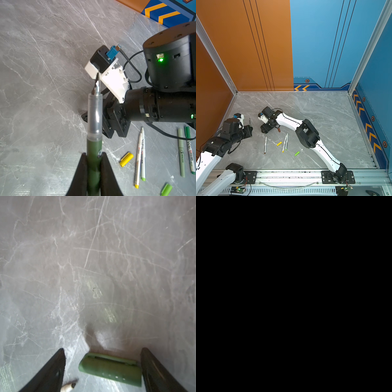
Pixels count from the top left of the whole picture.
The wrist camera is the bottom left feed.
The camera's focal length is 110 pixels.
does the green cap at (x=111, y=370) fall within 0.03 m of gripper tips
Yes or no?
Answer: Yes.
